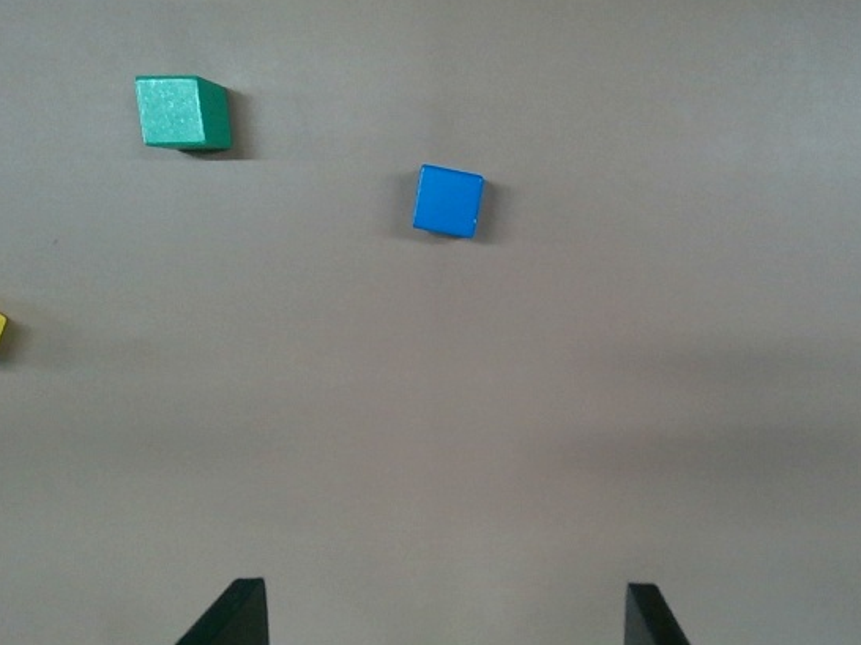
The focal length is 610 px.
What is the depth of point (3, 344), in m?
0.569
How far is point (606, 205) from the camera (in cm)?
53.6
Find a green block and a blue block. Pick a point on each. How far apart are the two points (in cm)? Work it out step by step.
Green block: at (182, 114), depth ≈ 46.5 cm
Blue block: at (450, 202), depth ≈ 48.3 cm
Difference across the image ≈ 21.5 cm
Depth difference = 48.3 − 46.5 = 1.8 cm
Distance = √(difference across the image² + depth difference²) = √(21.5² + 1.8²) = 21.6 cm
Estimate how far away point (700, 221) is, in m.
0.540
